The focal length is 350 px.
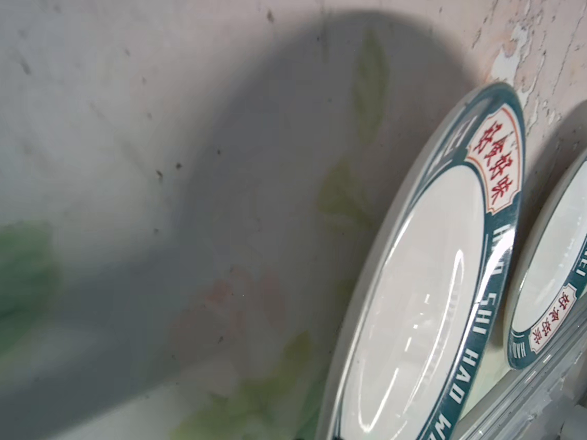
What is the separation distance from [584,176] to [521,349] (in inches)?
5.11

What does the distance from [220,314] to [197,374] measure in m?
0.018

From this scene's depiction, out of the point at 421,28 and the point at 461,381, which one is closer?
the point at 421,28

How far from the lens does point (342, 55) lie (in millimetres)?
103

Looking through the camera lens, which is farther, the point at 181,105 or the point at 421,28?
the point at 421,28

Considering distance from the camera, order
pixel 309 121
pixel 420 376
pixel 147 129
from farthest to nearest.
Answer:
1. pixel 420 376
2. pixel 309 121
3. pixel 147 129

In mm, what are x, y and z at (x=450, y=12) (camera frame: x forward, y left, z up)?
(123, -54, 66)

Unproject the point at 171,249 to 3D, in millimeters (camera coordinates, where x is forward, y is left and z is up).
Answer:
(88, 30, -7)

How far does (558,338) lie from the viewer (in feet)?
1.292

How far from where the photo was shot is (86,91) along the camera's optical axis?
0.072 m

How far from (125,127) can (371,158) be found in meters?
0.076

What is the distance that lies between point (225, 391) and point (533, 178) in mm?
208

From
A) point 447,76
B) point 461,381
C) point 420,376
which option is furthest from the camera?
point 461,381

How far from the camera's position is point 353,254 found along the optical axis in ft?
0.422

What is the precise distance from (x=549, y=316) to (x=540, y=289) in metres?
0.047

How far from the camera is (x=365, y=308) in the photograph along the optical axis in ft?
0.259

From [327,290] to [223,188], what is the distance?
56mm

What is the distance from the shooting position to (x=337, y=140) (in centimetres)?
11.0

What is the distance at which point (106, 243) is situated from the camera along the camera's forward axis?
8.0 cm

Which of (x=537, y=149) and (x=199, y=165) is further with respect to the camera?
(x=537, y=149)

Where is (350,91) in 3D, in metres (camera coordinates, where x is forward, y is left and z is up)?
(0.108, -0.017, 0.035)

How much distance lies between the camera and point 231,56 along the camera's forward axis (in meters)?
0.085

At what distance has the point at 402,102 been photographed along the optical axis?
12.2 cm
